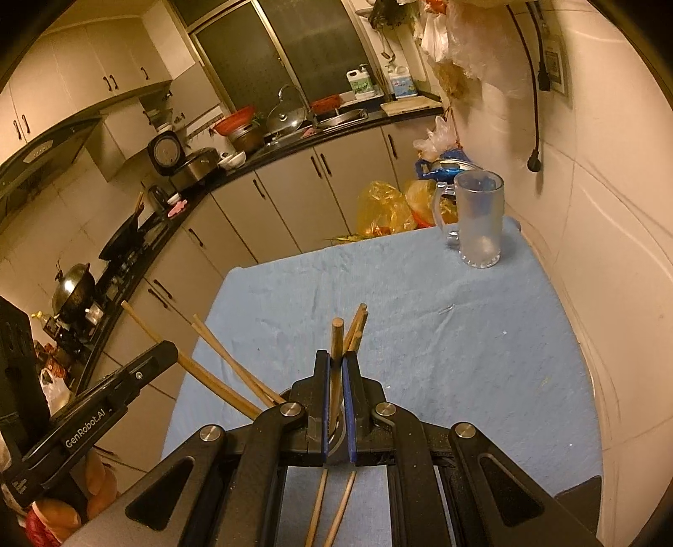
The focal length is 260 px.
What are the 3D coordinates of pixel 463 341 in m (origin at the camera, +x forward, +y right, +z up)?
(0.322, 0.183, -0.071)

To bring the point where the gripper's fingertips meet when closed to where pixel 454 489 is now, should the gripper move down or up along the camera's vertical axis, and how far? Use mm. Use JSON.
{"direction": "down", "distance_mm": 19}

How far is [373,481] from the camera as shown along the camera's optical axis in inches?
9.48

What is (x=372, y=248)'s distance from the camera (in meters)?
0.518

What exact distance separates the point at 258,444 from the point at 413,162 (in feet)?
4.634

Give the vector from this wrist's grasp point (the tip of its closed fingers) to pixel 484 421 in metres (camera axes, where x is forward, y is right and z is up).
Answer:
(0.111, 0.181, -0.121)

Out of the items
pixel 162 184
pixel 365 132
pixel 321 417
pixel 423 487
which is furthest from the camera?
pixel 162 184

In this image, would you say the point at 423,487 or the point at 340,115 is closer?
the point at 423,487

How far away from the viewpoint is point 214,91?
4.232 feet

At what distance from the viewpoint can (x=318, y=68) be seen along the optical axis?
1.274 m

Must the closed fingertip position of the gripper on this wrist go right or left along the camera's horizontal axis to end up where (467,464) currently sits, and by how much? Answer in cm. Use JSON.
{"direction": "right", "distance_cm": 3.5}

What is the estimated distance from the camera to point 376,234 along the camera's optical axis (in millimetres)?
797

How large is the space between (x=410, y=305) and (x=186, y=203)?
55.82 inches

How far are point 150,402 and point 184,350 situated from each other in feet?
1.062

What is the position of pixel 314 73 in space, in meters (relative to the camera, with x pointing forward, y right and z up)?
(1.301, -0.122, 1.487)

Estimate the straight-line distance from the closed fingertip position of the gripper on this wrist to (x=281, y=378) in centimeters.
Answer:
28.8

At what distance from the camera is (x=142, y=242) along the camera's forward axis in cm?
112.7

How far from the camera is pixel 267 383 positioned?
386 mm

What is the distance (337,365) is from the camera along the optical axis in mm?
122

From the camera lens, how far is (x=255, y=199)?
144.5 centimetres

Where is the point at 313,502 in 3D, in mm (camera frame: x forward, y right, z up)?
(240, -23, -263)

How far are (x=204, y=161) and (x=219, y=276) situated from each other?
28.62 inches

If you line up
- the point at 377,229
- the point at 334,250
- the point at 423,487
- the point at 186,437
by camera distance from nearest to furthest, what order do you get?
the point at 423,487, the point at 186,437, the point at 334,250, the point at 377,229

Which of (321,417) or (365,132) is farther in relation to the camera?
(365,132)

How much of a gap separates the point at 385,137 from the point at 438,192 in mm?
964

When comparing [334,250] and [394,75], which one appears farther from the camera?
[394,75]

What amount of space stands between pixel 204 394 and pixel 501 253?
0.600 metres
